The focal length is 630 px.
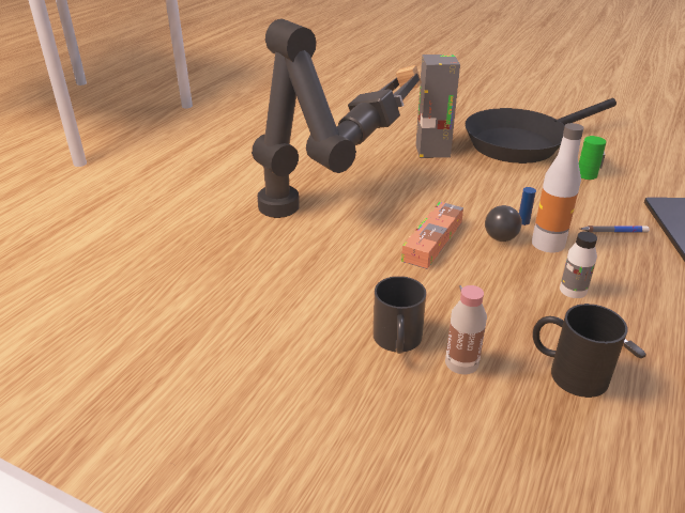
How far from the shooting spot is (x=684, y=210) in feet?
4.06

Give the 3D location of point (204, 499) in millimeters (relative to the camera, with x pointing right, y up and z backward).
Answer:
(-159, -281, -734)

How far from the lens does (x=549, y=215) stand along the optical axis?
43.37 inches

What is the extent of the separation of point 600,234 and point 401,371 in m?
0.54

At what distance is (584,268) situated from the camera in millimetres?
998

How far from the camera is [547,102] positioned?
173.3cm

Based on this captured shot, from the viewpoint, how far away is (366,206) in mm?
1274

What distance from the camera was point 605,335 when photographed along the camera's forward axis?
0.87 m

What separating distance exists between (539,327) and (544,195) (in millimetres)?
312

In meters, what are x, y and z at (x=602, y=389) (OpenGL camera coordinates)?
(0.353, -0.181, -0.854)

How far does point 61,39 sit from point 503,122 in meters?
1.57

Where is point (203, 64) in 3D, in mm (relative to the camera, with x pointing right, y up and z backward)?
(-433, 601, -1984)

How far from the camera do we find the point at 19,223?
4.012 feet

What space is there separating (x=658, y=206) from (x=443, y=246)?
46.2cm

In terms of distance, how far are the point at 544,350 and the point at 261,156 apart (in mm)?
614

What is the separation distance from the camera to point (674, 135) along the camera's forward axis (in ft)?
5.10

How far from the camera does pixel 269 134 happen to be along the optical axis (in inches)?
45.84
